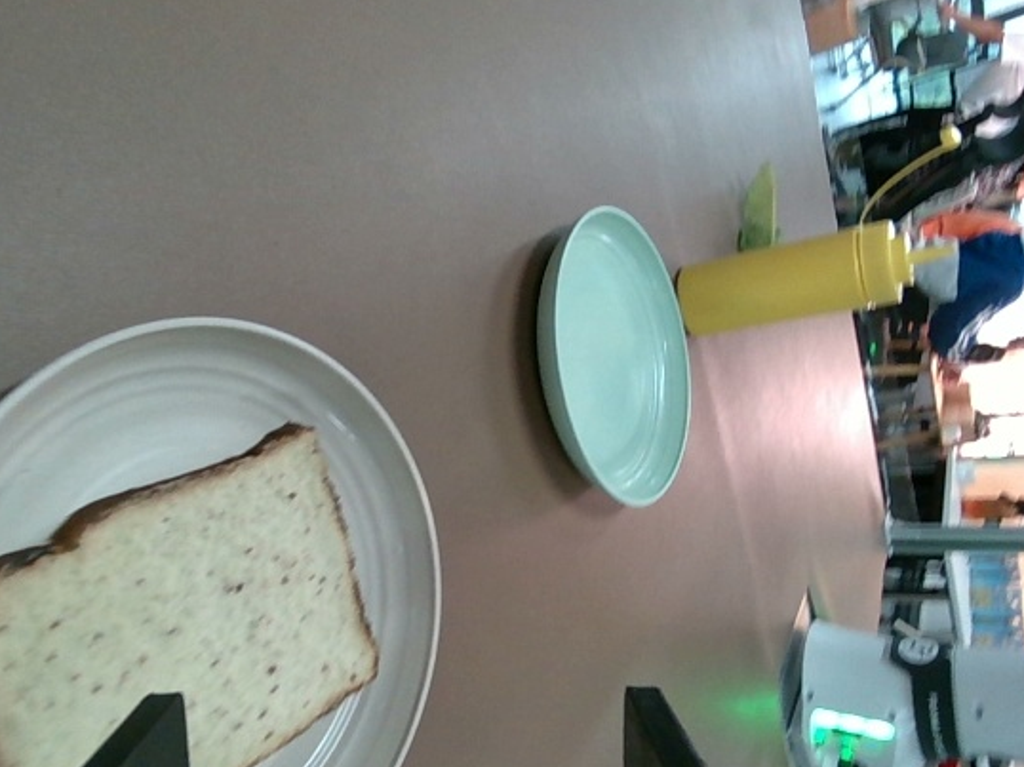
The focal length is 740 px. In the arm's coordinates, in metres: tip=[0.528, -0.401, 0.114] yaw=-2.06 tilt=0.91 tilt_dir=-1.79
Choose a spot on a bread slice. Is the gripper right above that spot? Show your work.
Bread slice: at (204, 583)
Spot straight below the gripper: (164, 653)
Error right in the picture: about 0.015 m
Error up in the picture: about 0.021 m
Picture right, in the arm's axes = (cos(yaw), sin(yaw)) = (cos(-2.06), sin(-2.06)) = (-0.470, -0.883)
Picture up, in the arm's axes = (-sin(yaw), cos(yaw)) = (0.883, -0.470)
Move = error right * picture right + error up * picture up = 0.015 * (-0.470, -0.883) + 0.021 * (0.883, -0.470) = (0.011, -0.023) m
New position = tip + move = (0.528, -0.401) + (0.011, -0.023) = (0.539, -0.424) m
Length of the move = sqrt(0.011^2 + (-0.023)^2) = 0.025 m
Lined up (within 0.02 m)? 0.025 >= 0.02, so no
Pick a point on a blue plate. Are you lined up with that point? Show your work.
Blue plate: at (610, 326)
Spot straight below the gripper: (164, 653)
Error right in the picture: about 0.341 m
Error up in the picture: about 0.172 m
Picture right, in the arm's axes = (cos(yaw), sin(yaw)) = (cos(-2.06), sin(-2.06)) = (-0.470, -0.883)
Picture up, in the arm's axes = (-sin(yaw), cos(yaw)) = (0.883, -0.470)
Move = error right * picture right + error up * picture up = 0.341 * (-0.470, -0.883) + 0.172 * (0.883, -0.470) = (-0.008, -0.382) m
New position = tip + move = (0.528, -0.401) + (-0.008, -0.382) = (0.520, -0.783) m
Length of the move = sqrt((-0.008)^2 + (-0.382)^2) = 0.382 m
Lined up (within 0.02 m)? 0.382 >= 0.02, so no
